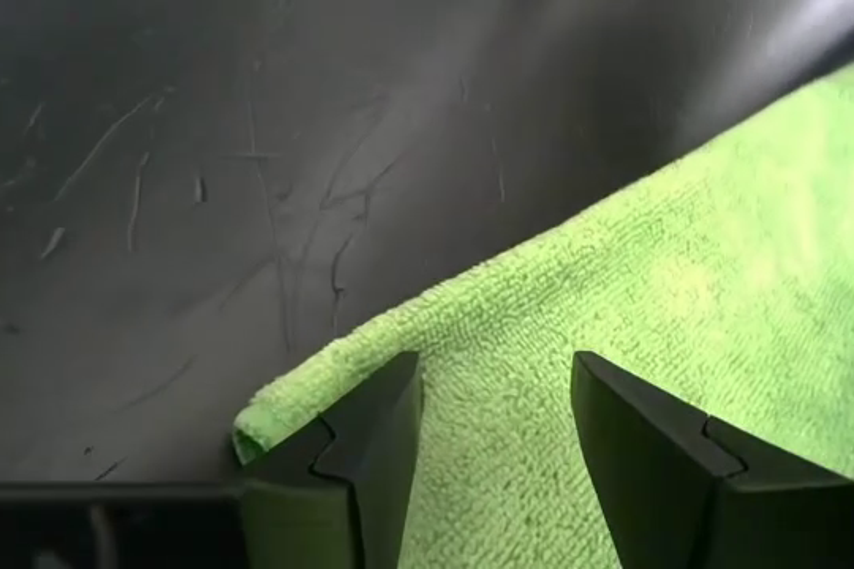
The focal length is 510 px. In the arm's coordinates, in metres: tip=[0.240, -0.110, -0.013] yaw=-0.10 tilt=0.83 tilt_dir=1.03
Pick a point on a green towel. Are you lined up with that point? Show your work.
Green towel: at (750, 277)
Going straight down, the gripper lands at: (489, 382)
Error right in the image ~ 0.089 m
Error up in the image ~ 0.038 m
Image right, in the arm's axes = (cos(yaw), sin(yaw)) = (cos(-0.10), sin(-0.10)) = (0.995, -0.100)
Image up, in the arm's axes = (-sin(yaw), cos(yaw)) = (0.100, 0.995)
Move = error right * image right + error up * image up = 0.089 * (0.995, -0.100) + 0.038 * (0.100, 0.995) = (0.092, 0.029) m
New position = tip + move = (0.240, -0.110) + (0.092, 0.029) = (0.332, -0.081) m
Distance to move = sqrt(0.092**2 + 0.029**2) = 0.096 m
Lined up (within 0.02 m)? 0.096 >= 0.02, so no
